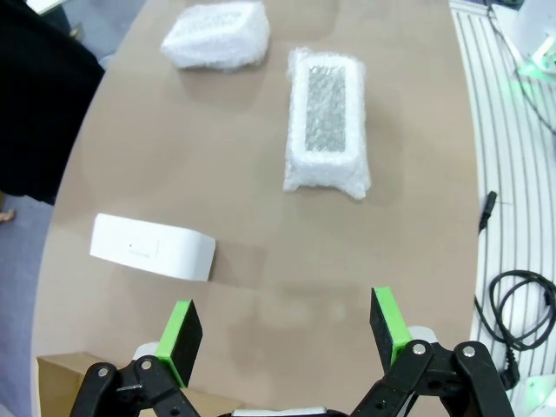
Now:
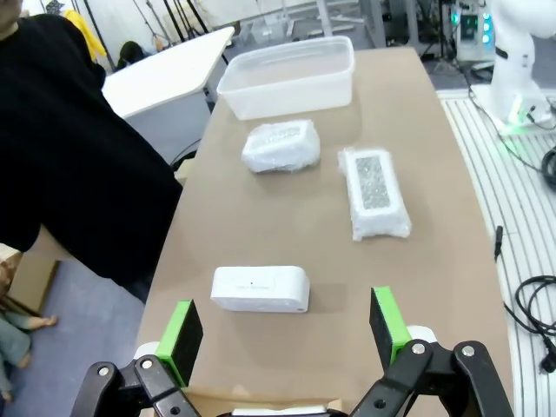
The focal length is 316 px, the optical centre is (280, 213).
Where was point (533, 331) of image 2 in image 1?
[498, 339]
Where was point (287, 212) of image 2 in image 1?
[207, 129]
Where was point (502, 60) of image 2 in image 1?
out of view
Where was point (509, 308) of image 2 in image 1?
[478, 302]
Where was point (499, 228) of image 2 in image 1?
[493, 194]
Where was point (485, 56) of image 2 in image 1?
out of view
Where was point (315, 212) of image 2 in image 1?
[244, 134]
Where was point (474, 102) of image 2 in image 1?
[493, 23]
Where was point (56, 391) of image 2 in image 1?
[15, 288]
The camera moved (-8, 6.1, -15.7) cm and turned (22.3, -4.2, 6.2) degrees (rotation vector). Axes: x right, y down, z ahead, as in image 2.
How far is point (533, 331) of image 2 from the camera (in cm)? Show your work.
Match in image 1: (498, 339)
Lens distortion: too large to triangulate
Depth by eye ≈ 40.5 cm
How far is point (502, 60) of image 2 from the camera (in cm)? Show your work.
Match in image 1: out of view, so can't triangulate
Depth by eye ≈ 59.5 cm
